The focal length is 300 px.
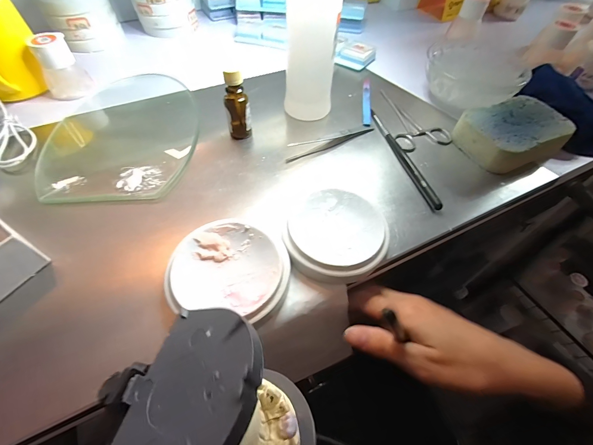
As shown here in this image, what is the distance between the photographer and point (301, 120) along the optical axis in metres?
0.372

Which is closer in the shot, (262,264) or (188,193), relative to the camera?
(262,264)

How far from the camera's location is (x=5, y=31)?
34.0 centimetres

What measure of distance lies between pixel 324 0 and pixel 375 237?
22.8 cm

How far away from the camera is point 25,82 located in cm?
36.8

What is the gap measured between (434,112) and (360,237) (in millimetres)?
254

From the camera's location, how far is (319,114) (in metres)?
0.371

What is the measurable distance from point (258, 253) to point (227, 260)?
2.5 cm

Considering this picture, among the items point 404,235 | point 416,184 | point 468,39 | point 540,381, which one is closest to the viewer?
point 540,381

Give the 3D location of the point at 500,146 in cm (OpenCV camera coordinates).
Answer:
(21.1, -7.8, 30.6)

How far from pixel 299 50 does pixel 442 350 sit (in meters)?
0.308

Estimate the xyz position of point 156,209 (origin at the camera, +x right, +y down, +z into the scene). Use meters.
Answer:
(-0.134, -0.012, 0.283)

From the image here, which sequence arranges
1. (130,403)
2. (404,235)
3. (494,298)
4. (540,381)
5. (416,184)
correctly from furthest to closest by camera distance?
(494,298), (416,184), (404,235), (540,381), (130,403)

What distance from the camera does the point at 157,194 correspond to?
0.286 meters

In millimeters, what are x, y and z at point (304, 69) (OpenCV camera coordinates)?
(9, -170, 328)

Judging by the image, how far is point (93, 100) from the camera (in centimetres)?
39.3

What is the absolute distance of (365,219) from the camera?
259mm

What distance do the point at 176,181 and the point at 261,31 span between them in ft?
1.119

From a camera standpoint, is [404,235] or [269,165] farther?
[269,165]

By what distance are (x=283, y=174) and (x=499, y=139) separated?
0.762 feet

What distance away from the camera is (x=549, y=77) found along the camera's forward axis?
1.268 ft

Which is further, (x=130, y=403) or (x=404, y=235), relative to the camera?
(x=404, y=235)

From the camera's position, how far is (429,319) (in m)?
0.217
